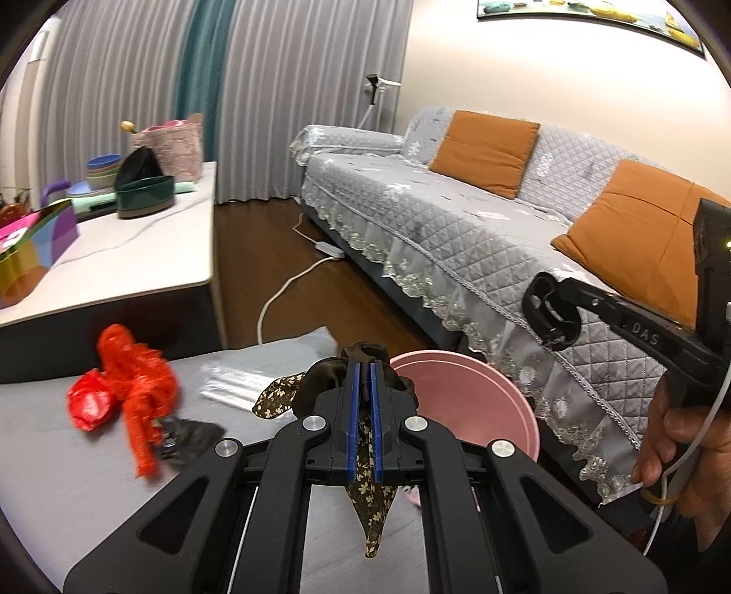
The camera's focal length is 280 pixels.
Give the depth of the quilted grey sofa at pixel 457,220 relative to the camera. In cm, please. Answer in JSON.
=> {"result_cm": 63.3}
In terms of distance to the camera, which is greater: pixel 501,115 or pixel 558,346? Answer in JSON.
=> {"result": "pixel 501,115"}
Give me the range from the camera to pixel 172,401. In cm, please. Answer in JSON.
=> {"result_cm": 21.9}
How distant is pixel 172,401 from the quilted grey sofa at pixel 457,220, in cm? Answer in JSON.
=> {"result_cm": 65.4}
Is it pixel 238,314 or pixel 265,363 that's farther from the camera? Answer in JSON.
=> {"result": "pixel 238,314"}
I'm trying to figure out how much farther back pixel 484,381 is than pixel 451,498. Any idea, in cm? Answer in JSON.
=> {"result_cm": 35.8}
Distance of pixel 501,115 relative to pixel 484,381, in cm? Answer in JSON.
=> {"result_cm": 136.6}
